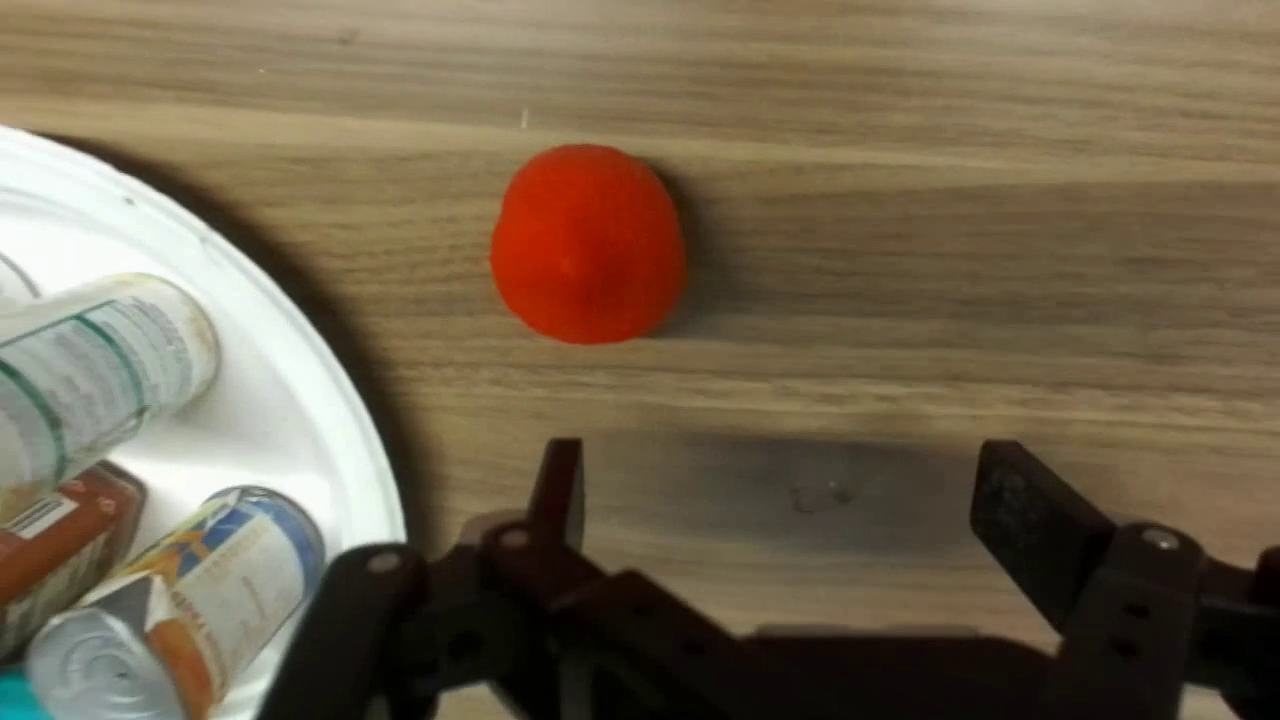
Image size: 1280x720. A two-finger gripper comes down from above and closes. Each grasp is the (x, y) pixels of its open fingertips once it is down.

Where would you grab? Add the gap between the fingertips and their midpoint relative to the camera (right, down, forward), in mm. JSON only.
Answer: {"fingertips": [[480, 142], [711, 326]], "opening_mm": 67, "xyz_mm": [-10, -30, 170]}

